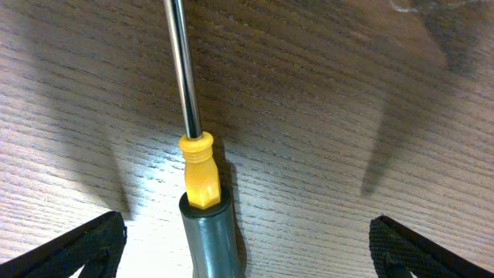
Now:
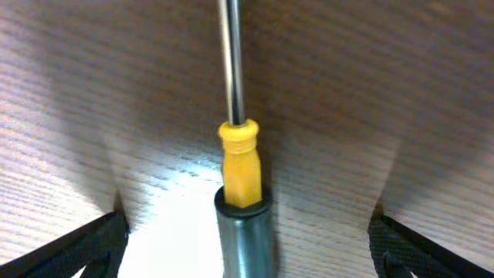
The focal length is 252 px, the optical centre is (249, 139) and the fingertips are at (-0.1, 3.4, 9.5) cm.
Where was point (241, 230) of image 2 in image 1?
[204, 229]
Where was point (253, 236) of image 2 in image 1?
[216, 233]
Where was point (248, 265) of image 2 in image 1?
[213, 259]
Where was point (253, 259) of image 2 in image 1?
[217, 254]
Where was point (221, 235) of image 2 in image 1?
[187, 234]
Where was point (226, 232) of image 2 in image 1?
[191, 231]
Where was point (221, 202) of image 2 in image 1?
[184, 206]
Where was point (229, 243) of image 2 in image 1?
[195, 241]
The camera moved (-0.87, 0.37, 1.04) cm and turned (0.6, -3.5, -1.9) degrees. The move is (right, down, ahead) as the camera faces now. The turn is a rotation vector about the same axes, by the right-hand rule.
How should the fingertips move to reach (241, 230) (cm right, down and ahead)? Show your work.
In image 1: (204, 229)
Lens distortion: small
Without the rotation = (204, 229) rotated by (-0.6, 3.5, 1.9) degrees = (217, 230)
Disparity in x = 217 - 241 = -24 px
Pixels from centre = 217 - 249 = -32 px
Depth = (focal length * move right - pixels from centre * move ahead) / disparity = (252 * (-0.87) - (-32) * 1.04) / (-24) = (-219.24 - (-33.28)) / (-24) = -185.96 / (-24) = 7.7 cm
Right of the camera = (x - centre x) * depth / focal length = (241 - 249) * 7.7 / 252 = -0.2 cm
Down from the camera = (y - centre y) * depth / focal length = (230 - 139) * 7.7 / 252 = 2.8 cm
From the fingertips = (right, down, depth) - fingertips = (-0.2, 2.8, 7.7) - (-0.1, 3.4, 9.5) = (-0.1, -0.6, -1.8) cm
Between the fingers? maybe
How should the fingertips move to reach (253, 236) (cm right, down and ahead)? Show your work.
In image 1: (216, 233)
Lens distortion: small
Without the rotation = (216, 233) rotated by (-0.6, 3.5, 1.9) degrees = (228, 235)
Disparity in x = 228 - 253 = -25 px
Pixels from centre = 228 - 249 = -21 px
Depth = (focal length * move right - pixels from centre * move ahead) / disparity = (252 * (-0.87) - (-21) * 1.04) / (-25) = (-219.24 - (-21.84)) / (-25) = -197.4 / (-25) = 7.9 cm
Right of the camera = (x - centre x) * depth / focal length = (253 - 249) * 7.9 / 252 = 0.1 cm
Down from the camera = (y - centre y) * depth / focal length = (236 - 139) * 7.9 / 252 = 3.0 cm
From the fingertips = (right, down, depth) - fingertips = (0.1, 3.0, 7.9) - (-0.1, 3.4, 9.5) = (0.2, -0.4, -1.6) cm
Between the fingers? maybe
